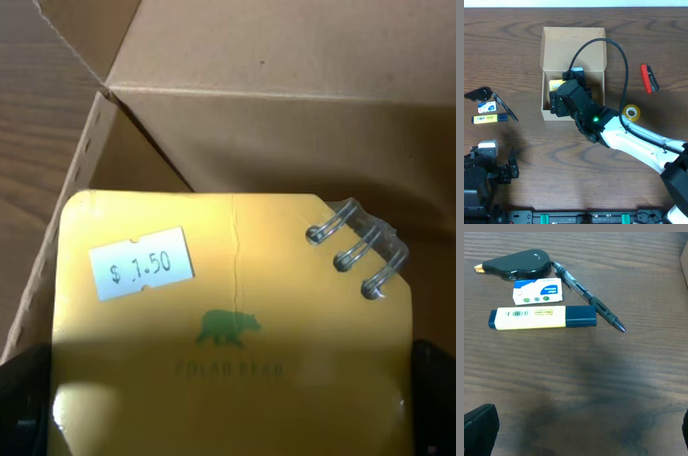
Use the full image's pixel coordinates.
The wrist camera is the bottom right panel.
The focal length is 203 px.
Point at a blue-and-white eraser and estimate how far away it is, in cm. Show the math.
Pixel: (536, 291)
Endpoints: (512, 293), (561, 289)
Size in the image = sqrt((561 - 512)^2 + (293 - 289)^2) = 49 px
Physical size: about 5.6 cm
Depth = focal length * physical size / size in the image = 203 * 5.6 / 49 = 23.2 cm
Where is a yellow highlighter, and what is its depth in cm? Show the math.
Pixel: (541, 317)
Endpoints: (489, 318), (596, 316)
Size in the image = sqrt((596 - 489)^2 + (318 - 316)^2) = 107 px
Physical size: about 11.5 cm
Depth = focal length * physical size / size in the image = 203 * 11.5 / 107 = 21.8 cm
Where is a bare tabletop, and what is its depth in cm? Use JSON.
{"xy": [575, 375], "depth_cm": 19.9}
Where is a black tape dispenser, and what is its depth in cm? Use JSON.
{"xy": [519, 263], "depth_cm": 25.5}
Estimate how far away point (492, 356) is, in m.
0.207
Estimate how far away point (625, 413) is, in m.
0.182
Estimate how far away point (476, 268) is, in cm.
26.1
